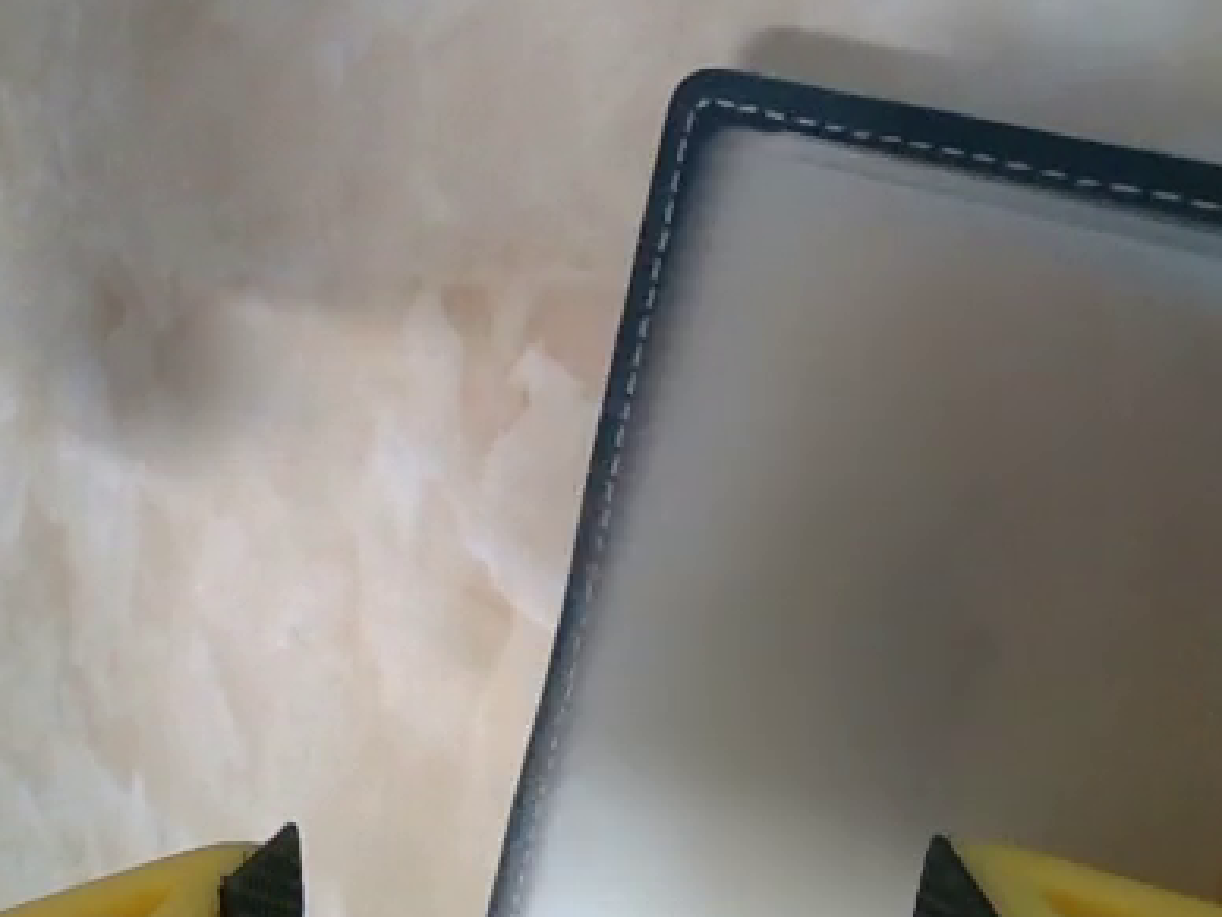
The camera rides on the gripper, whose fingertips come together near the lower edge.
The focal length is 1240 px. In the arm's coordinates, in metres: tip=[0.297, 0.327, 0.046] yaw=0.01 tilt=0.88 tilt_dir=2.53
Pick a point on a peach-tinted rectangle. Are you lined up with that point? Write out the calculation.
Peach-tinted rectangle: at (1037, 581)
Spot straight below the gripper: (854, 810)
Error right in the image ≈ 0.018 m
Error up in the image ≈ 0.023 m
Image right, in the arm's axes = (cos(yaw), sin(yaw)) = (cos(0.01), sin(0.01)) = (1.000, 0.010)
Image up, in the arm's axes = (-sin(yaw), cos(yaw)) = (-0.010, 1.000)
Move = error right × image right + error up × image up = 0.018 × (1.000, 0.010) + 0.023 × (-0.010, 1.000) = (0.018, 0.023) m
Goal = tip + move = (0.297, 0.327) + (0.018, 0.023) = (0.315, 0.350) m
Distance to move = √(0.018² + 0.023²) = 0.029 m
Lined up (within 0.02 m)? 0.029 ≥ 0.02, so no
